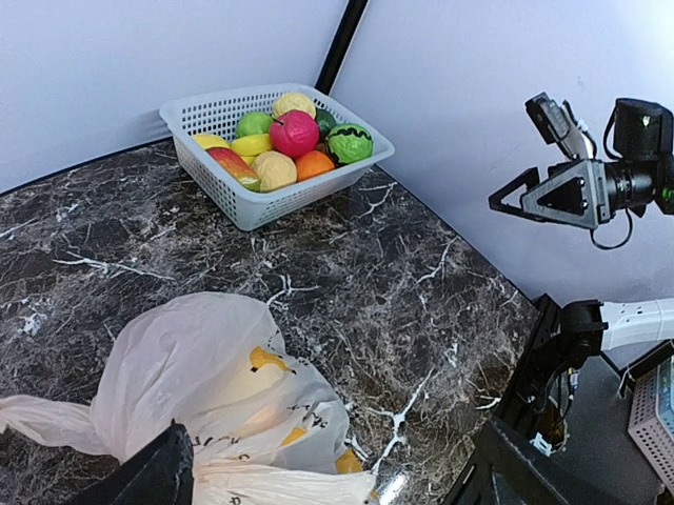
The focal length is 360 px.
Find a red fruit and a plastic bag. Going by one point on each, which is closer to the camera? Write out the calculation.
Red fruit: pixel (293, 132), depth ≈ 51.7 cm
Plastic bag: pixel (202, 362), depth ≈ 22.7 cm
Compare the depths: 22.7 < 51.7
Closer: plastic bag
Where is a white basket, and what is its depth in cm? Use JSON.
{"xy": [214, 113], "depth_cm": 56.8}
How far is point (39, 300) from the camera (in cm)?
33.1
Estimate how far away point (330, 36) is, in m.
0.744
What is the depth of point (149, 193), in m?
0.500
